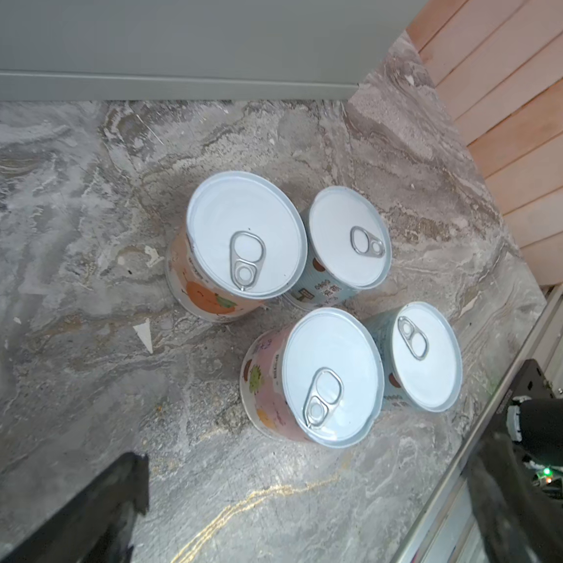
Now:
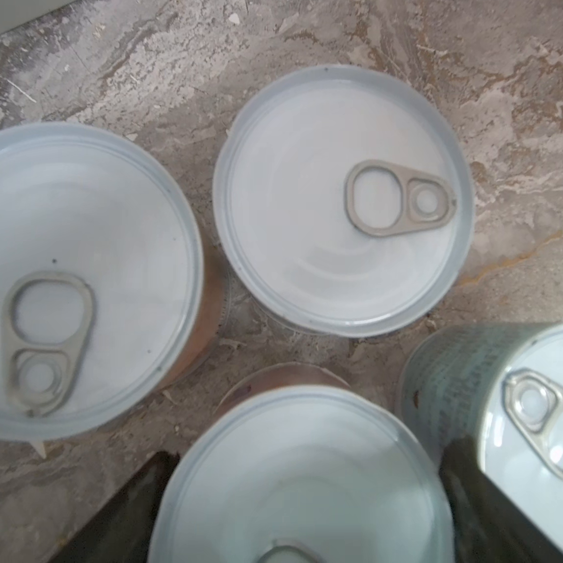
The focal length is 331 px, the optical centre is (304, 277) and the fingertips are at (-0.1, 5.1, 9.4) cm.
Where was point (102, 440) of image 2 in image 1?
[188, 347]
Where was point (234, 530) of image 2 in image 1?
[306, 358]
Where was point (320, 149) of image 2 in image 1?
[342, 216]
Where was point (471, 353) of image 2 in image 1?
[381, 318]
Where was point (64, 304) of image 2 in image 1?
[253, 246]
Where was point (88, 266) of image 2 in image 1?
[262, 234]
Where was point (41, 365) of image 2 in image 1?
[245, 269]
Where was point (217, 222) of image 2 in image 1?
[310, 231]
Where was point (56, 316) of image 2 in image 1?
[250, 250]
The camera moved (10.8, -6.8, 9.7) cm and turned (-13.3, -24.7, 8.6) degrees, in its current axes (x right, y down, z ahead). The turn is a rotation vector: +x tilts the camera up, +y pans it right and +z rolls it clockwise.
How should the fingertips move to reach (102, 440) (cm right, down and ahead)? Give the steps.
Same point in image 1: (188, 347)
Lens distortion: small
Without the rotation = (188, 347) rotated by (13.3, 24.7, -8.6) degrees = (341, 272)
Disparity in x = 341 - 102 = 239 px
Pixels from centre = 341 - 304 = 37 px
Depth = (focal length * move right - pixels from centre * move ahead) / disparity = (331 * 10.8 - 37 * 9.7) / 239 = (3574.8 - 358.9) / 239 = 3215.9 / 239 = 13.5 cm
Right of the camera ≈ -8.3 cm
Down from the camera ≈ 6.1 cm
Offset = (right, down, depth) - fingertips = (-8.3, 6.1, 13.5) - (-0.1, 5.1, 9.4) = (-8.2, 1.0, 4.1) cm
If I closed now, would that point be between the fingertips? no
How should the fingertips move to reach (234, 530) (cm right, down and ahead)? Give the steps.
Same point in image 1: (306, 358)
Lens distortion: small
Without the rotation = (306, 358) rotated by (13.3, 24.7, -8.6) degrees = (464, 270)
Disparity in y = 270 - 530 = -260 px
Pixels from centre = 270 - 277 = -7 px
Depth = (focal length * move down - pixels from centre * move ahead) / disparity = (331 * (-6.8) - (-7) * 9.7) / (-260) = (-2250.8 - (-67.9)) / (-260) = -2182.9 / (-260) = 8.4 cm
Right of the camera ≈ -1.8 cm
Down from the camera ≈ 6.0 cm
Offset = (right, down, depth) - fingertips = (-1.8, 6.0, 8.4) - (-0.1, 5.1, 9.4) = (-1.7, 0.9, -1.0) cm
If I closed now, would that point be between the fingertips? yes
